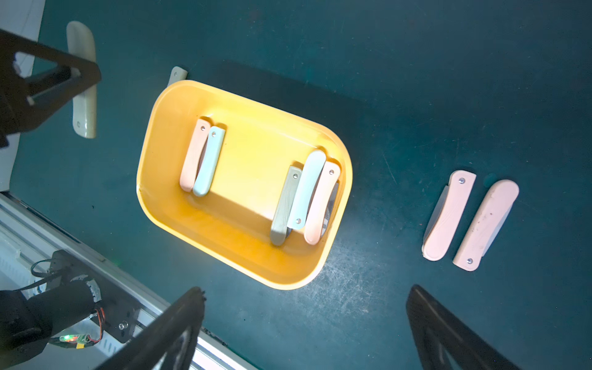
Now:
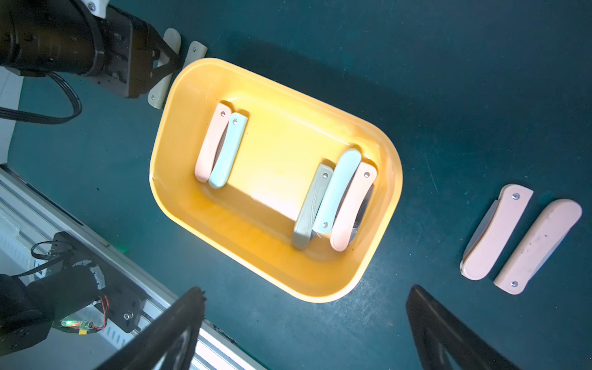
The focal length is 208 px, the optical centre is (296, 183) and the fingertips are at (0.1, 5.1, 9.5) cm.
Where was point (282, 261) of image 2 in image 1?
[262, 257]
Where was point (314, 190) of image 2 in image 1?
[287, 190]
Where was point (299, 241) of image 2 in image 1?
[276, 238]
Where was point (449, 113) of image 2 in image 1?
[399, 112]
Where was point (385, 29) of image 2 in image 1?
[338, 44]
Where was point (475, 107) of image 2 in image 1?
[420, 105]
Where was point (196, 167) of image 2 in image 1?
[180, 178]
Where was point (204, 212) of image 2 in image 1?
[190, 219]
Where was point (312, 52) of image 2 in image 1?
[277, 69]
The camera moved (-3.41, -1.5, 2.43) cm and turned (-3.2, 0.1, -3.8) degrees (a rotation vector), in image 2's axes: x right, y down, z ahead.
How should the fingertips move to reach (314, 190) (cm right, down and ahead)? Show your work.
In image 1: (287, 190)
Lens distortion: small
Without the rotation = (287, 190) rotated by (3.2, -0.1, 3.8) degrees = (287, 178)
Disparity in x = 287 - 314 = -27 px
Pixels from centre = 287 - 296 = -9 px
Depth = (focal length * move right - pixels from centre * move ahead) / disparity = (208 * (-3.41) - (-9) * 2.43) / (-27) = (-709.28 - (-21.87)) / (-27) = -687.41 / (-27) = 25.5 cm
Right of the camera = (x - centre x) * depth / focal length = (314 - 296) * 25.5 / 208 = 2.2 cm
Down from the camera = (y - centre y) * depth / focal length = (190 - 183) * 25.5 / 208 = 0.9 cm
Offset = (right, down, depth) - fingertips = (2.2, 0.9, 25.5) - (0.1, 5.1, 9.5) = (2.1, -4.2, 16.0) cm
Is that point where the fingertips would close? no
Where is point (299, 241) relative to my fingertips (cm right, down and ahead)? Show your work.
In image 1: (276, 238)
Lens distortion: small
Without the rotation = (276, 238) rotated by (3.2, -0.1, 3.8) degrees = (273, 224)
Disparity in x = 273 - 299 = -26 px
Pixels from centre = 273 - 296 = -23 px
Depth = (focal length * move right - pixels from centre * move ahead) / disparity = (208 * (-3.41) - (-23) * 2.43) / (-26) = (-709.28 - (-55.89)) / (-26) = -653.39 / (-26) = 25.1 cm
Right of the camera ≈ 0.4 cm
Down from the camera ≈ 6.5 cm
Offset = (right, down, depth) - fingertips = (0.4, 6.5, 25.1) - (0.1, 5.1, 9.5) = (0.3, 1.4, 15.6) cm
Is that point where the fingertips would close? no
